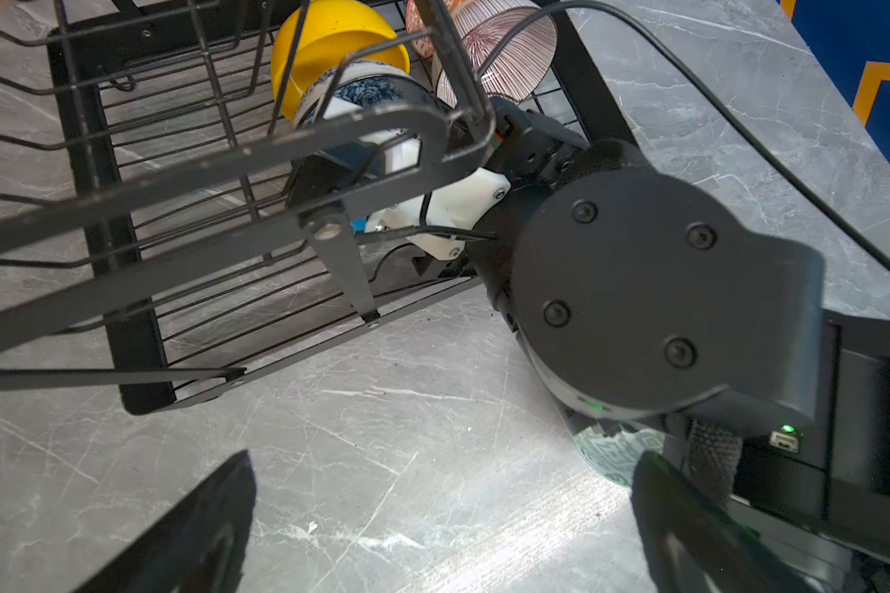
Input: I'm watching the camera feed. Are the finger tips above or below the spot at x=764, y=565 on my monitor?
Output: Above
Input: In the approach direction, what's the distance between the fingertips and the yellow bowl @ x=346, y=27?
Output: 0.246 m
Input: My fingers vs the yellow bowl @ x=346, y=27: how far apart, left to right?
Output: Left 0.066 m
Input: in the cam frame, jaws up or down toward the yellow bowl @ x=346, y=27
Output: Up
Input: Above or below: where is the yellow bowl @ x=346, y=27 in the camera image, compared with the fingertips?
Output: Above
